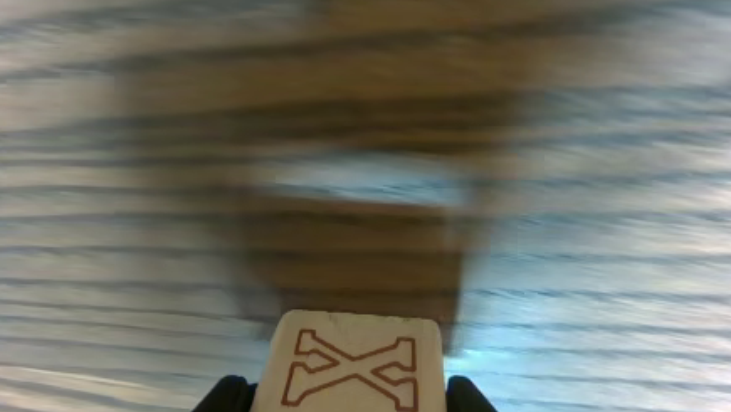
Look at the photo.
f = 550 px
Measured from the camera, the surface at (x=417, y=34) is 7.7 cm away.
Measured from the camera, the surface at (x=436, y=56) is 7.9 cm away.
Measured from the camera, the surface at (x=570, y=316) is 9.8 cm away.
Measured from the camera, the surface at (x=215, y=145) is 8.8 cm away.
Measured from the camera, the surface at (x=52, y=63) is 8.3 cm away.
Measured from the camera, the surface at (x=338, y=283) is 9.9 cm away.
